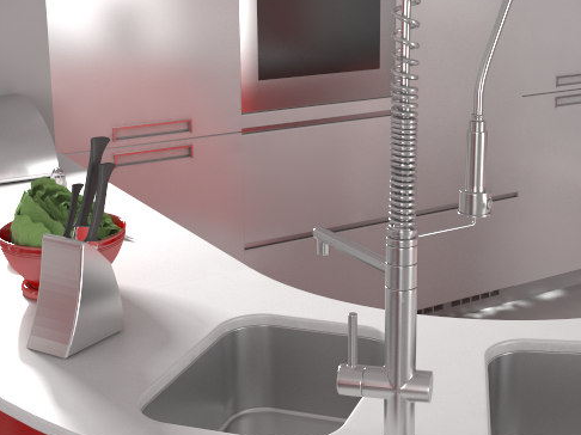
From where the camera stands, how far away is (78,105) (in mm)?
3117

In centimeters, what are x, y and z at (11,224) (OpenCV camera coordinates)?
(-52, 1, 204)

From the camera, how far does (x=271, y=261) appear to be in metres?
3.59

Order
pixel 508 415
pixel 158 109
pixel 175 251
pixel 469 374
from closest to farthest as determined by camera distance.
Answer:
pixel 469 374 → pixel 508 415 → pixel 175 251 → pixel 158 109

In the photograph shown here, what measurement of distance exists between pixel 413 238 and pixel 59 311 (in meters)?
0.68

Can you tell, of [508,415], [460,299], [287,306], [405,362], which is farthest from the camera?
[460,299]

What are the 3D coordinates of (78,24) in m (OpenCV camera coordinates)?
(-0.60, -0.55, 3.06)

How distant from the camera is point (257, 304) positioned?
193 centimetres

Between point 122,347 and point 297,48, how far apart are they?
186cm

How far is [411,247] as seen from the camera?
1318mm

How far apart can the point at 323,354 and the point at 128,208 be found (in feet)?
2.74

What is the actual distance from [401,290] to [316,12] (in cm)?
224

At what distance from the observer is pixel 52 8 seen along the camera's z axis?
301 cm

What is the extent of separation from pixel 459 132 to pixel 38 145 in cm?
166

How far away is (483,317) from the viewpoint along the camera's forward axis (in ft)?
13.6

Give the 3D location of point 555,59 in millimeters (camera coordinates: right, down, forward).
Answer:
(1024, -613, 4014)

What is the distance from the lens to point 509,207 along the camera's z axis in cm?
408

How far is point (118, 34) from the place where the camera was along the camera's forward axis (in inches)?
123

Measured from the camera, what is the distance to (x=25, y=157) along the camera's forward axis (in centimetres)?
277

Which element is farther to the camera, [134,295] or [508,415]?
[134,295]

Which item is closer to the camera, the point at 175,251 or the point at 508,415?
the point at 508,415

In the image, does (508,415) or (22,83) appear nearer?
(508,415)

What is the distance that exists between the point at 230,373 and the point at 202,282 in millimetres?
226
